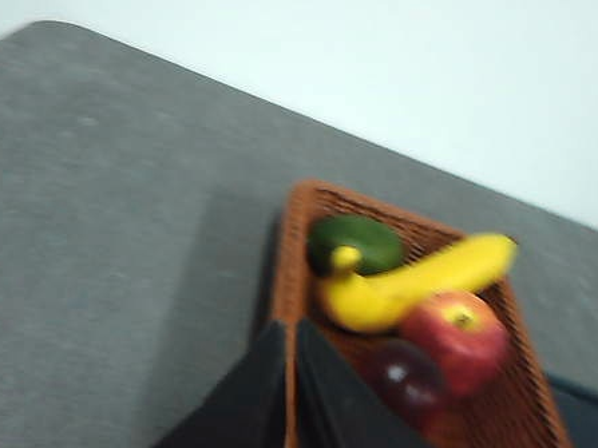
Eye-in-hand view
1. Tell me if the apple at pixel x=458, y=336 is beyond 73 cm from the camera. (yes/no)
No.
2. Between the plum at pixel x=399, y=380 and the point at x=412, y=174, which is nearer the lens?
plum at pixel x=399, y=380
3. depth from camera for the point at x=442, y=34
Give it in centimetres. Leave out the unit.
72.4
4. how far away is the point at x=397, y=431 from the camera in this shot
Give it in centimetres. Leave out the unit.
8.2
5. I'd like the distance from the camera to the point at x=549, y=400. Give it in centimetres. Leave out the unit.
40.5
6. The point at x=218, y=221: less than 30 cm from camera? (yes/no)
No.
